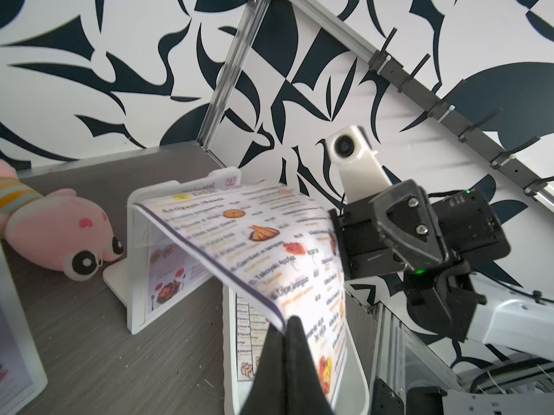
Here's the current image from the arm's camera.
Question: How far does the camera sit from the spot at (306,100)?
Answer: Approx. 0.590 m

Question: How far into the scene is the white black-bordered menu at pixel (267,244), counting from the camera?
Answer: Approx. 0.129 m

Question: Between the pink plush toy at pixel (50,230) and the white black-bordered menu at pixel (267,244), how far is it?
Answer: Approx. 0.327 m

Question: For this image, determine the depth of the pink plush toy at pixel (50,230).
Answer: Approx. 0.298 m

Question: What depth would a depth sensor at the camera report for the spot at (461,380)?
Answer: Approx. 0.642 m

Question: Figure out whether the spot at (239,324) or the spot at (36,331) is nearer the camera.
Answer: The spot at (36,331)

